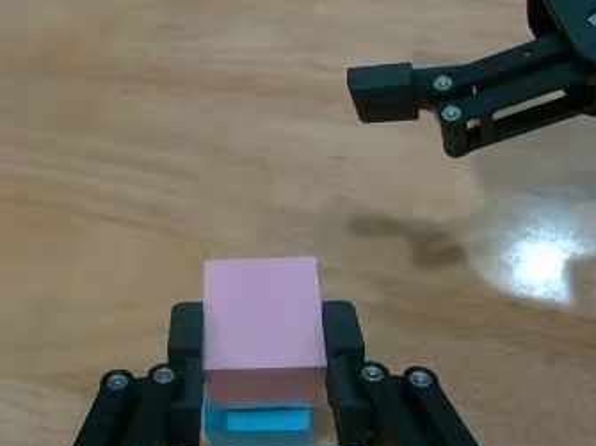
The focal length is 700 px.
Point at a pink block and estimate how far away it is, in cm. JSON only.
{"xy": [265, 350], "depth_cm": 17.0}
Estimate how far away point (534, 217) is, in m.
0.289
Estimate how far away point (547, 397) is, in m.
0.243
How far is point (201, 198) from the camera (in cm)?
31.7
